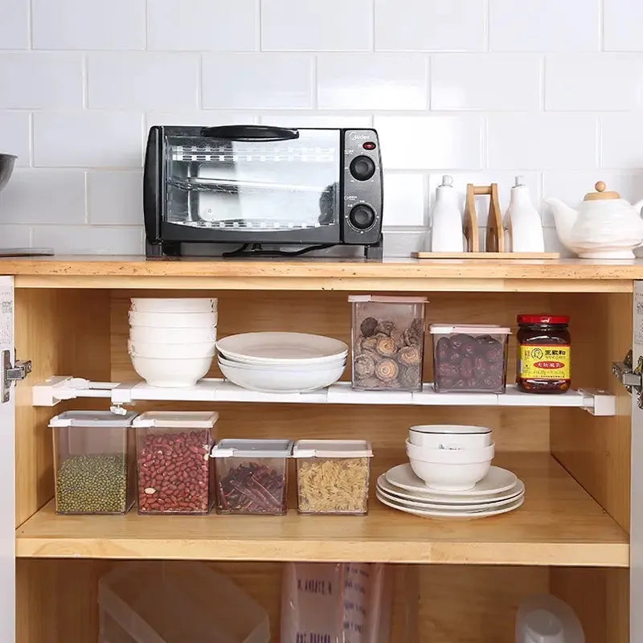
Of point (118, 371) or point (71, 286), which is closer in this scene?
point (71, 286)

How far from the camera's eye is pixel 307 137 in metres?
1.56

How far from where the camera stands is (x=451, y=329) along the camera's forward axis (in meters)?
1.45

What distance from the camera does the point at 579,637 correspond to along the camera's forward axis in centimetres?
156

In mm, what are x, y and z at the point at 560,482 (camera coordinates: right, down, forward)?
(464, 313, 1648)

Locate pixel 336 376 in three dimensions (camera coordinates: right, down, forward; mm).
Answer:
(25, 94, 1448)

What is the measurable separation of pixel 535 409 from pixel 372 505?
0.49 m

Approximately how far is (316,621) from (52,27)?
1.35m

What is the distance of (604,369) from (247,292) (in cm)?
75

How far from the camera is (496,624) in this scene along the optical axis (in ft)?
6.04

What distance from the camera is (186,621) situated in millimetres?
1816

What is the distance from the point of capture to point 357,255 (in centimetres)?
181

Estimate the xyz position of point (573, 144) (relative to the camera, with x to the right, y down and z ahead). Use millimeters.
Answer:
(536, -377, 1805)

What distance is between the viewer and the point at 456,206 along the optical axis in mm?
1709

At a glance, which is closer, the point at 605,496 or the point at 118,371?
the point at 605,496

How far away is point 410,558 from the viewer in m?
1.32

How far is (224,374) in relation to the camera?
4.76 feet

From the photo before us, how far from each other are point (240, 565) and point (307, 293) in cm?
61

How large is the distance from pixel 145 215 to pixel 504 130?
2.57 feet

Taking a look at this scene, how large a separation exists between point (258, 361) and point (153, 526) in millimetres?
321

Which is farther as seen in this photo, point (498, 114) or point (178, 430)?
point (498, 114)
